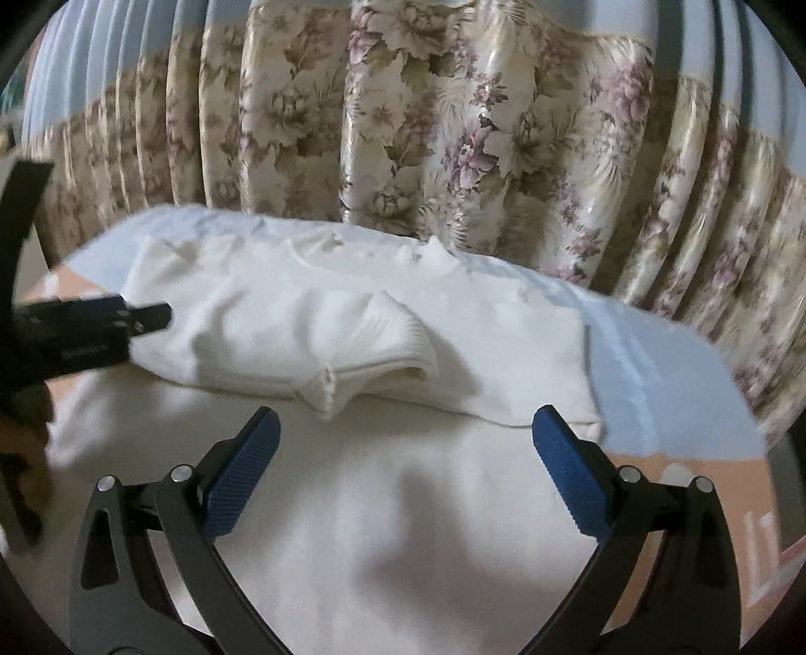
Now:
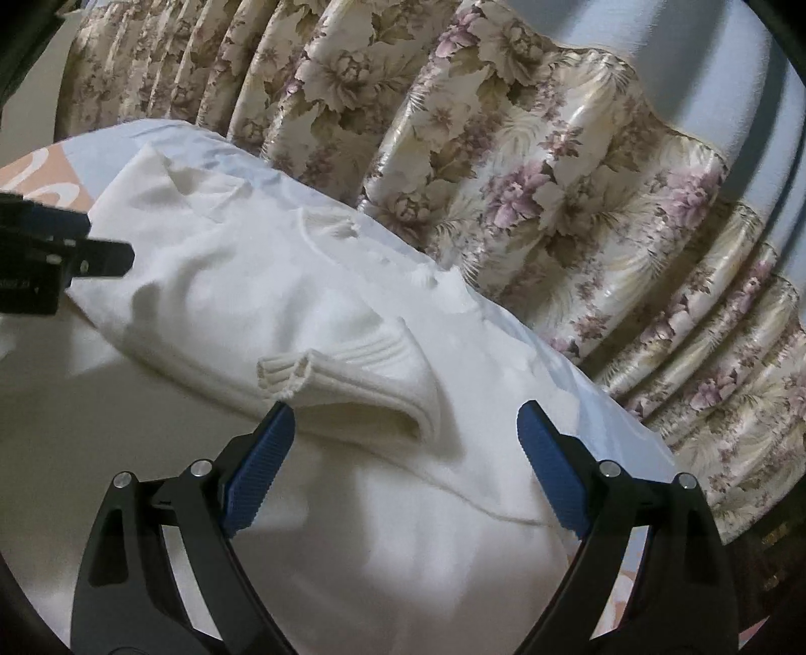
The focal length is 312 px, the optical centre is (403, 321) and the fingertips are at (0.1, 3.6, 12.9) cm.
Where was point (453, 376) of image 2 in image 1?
[451, 325]
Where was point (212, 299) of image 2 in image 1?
[242, 328]
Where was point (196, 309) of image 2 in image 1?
[232, 339]
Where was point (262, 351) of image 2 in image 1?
[290, 351]
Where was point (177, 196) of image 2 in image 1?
[188, 265]
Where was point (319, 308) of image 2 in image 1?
[325, 309]
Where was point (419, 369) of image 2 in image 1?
[416, 330]
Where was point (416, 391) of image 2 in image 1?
[417, 349]
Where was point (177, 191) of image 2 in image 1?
[186, 261]
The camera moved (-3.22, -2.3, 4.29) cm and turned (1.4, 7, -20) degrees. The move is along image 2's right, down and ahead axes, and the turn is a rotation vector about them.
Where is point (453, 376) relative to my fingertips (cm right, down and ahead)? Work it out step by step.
Match in image 1: (451, 325)
Lens distortion: small
Corrected for the turn = (451, 325) rotated by (-1.4, -7, 20) degrees = (408, 342)
Disparity in x = 408 - 453 = -45 px
Pixels from centre = 408 - 403 = 5 px
Depth = (focal length · move right - pixels from centre · move ahead) / disparity = (312 · (-3.22) - 5 · 4.29) / (-45) = (-1004.64 - 21.45) / (-45) = -1026.09 / (-45) = 22.8 cm
Right of the camera = (x - centre x) · depth / focal length = (453 - 403) · 22.8 / 312 = 3.7 cm
Down from the camera = (y - centre y) · depth / focal length = (376 - 321) · 22.8 / 312 = 4.0 cm
From the fingertips = (right, down, depth) - fingertips = (3.7, 4.0, 22.8) - (0.1, 3.6, 12.9) = (3.6, 0.4, 9.9) cm
Is that point where the fingertips would close? no
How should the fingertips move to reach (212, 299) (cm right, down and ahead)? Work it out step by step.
Match in image 1: (242, 328)
Lens distortion: too large to triangulate
Estimated depth ≈ 15.6 cm
Right of the camera ≈ -11.1 cm
Down from the camera ≈ -1.3 cm
From the fingertips = (right, down, depth) - fingertips = (-11.1, -1.3, 15.6) - (0.1, 3.6, 12.9) = (-11.2, -4.9, 2.7) cm
Is that point where the fingertips would close? no
